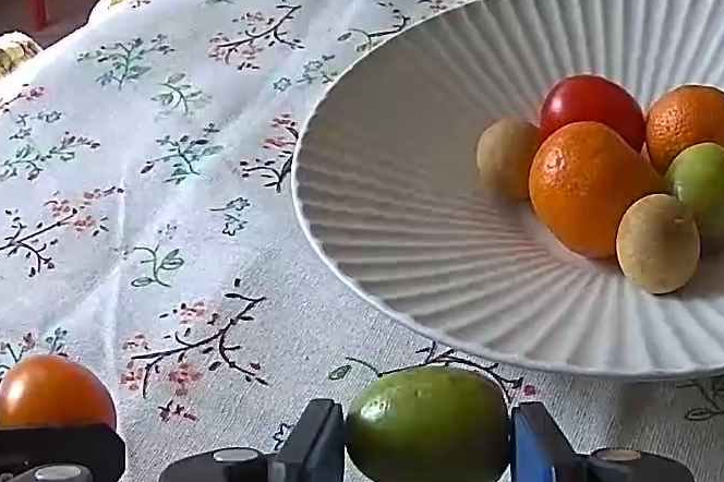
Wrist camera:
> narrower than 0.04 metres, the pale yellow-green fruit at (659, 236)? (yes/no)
yes
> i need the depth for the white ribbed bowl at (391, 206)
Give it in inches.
about 9.9 inches
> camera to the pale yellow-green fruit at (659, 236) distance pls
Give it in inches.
about 8.4 inches
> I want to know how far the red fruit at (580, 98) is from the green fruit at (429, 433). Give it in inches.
about 6.4 inches
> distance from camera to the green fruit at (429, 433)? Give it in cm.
about 13.2 centimetres
